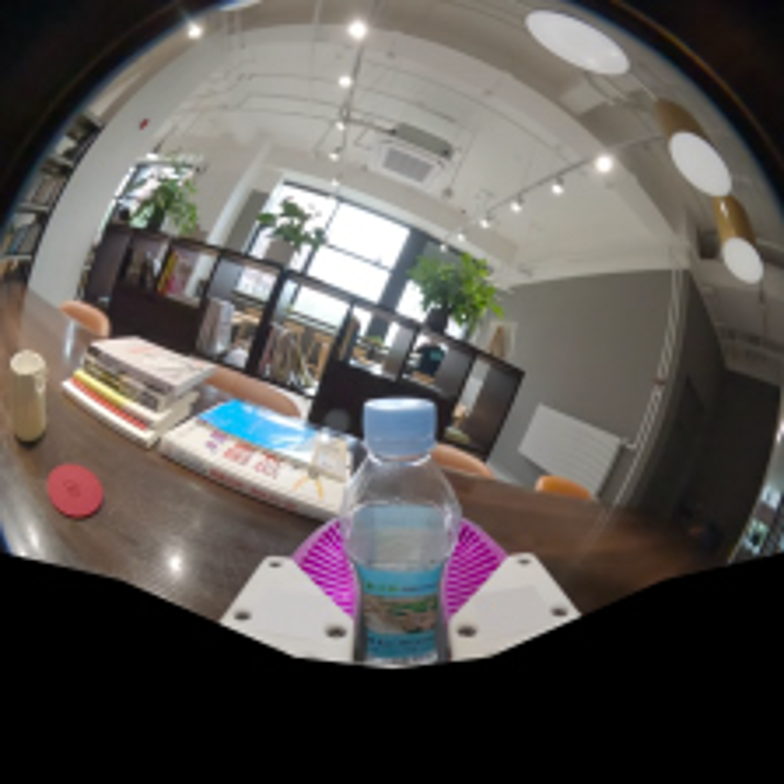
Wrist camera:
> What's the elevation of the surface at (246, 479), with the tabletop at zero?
Relative to the tabletop, the height of the surface at (246, 479) is 2.4 centimetres.
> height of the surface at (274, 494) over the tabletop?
Measured up from the tabletop, the surface at (274, 494) is at 1.8 centimetres.
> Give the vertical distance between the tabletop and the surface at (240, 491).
Relative to the tabletop, the height of the surface at (240, 491) is 0.0 centimetres.
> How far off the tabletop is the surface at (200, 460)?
Relative to the tabletop, the height of the surface at (200, 460) is 2.1 centimetres.
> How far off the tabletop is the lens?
The camera is 24.4 centimetres above the tabletop.
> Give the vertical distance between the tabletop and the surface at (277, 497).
Measured up from the tabletop, the surface at (277, 497) is at 1.5 centimetres.
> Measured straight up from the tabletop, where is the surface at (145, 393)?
Measured up from the tabletop, the surface at (145, 393) is at 5.2 centimetres.
